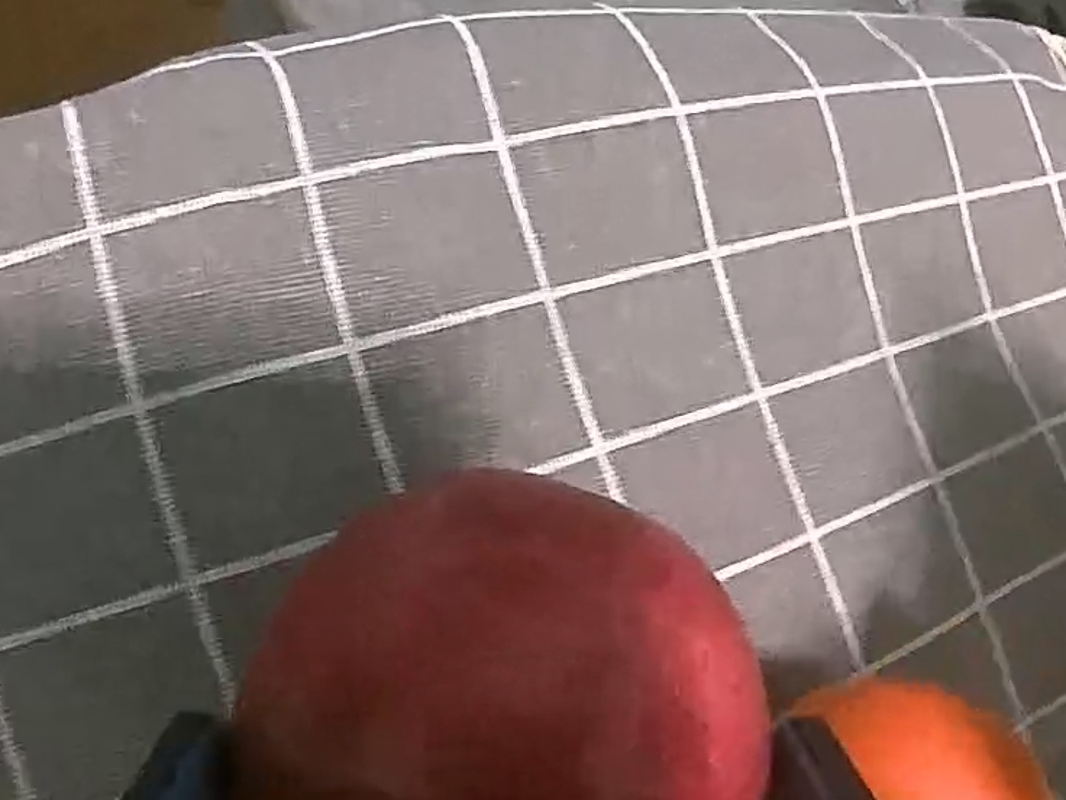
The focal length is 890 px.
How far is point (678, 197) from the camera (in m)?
0.18
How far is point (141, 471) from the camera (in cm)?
14.7
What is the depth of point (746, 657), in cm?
10.6
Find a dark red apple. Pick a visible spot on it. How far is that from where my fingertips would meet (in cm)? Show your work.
Where the fingertips would meet: pixel (492, 724), depth ≈ 13.1 cm
Dark red apple: pixel (503, 706), depth ≈ 9.1 cm
Ahead = object depth - fingertip depth = 9.1 - 13.1 = -4.0 cm
Right of the fingertips ≈ 0.1 cm
Down from the fingertips ≈ -1.2 cm
Distance = sqrt(ahead^2 + right^2 + down^2) = sqrt((-4.0)^2 + 0.1^2 + (-1.2)^2) = 4.2 cm
